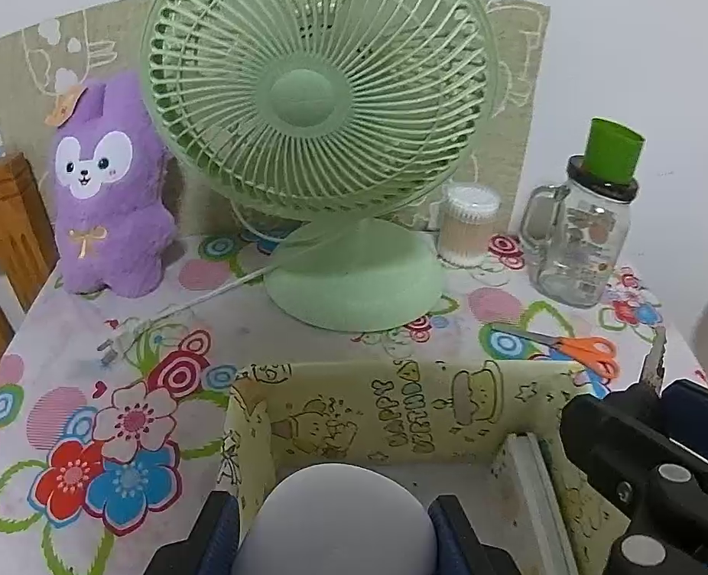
**Of the spot at <170, 440> and the spot at <532, 210>, is the latter farther from the camera? Write 1 for yes and 0 for no.**
1

**Guess how far the spot at <66, 542> is from the lens.**
The spot at <66, 542> sits about 9.2 inches away.

**What is the distance between the camera and the spot at <524, 546>?**
About 8.7 inches from the camera.

**How far is the spot at <186, 571> from where the picture was taken?**
Its depth is about 2.9 inches.

**Find the depth of the spot at <235, 566>.**
Depth: 3.7 inches.

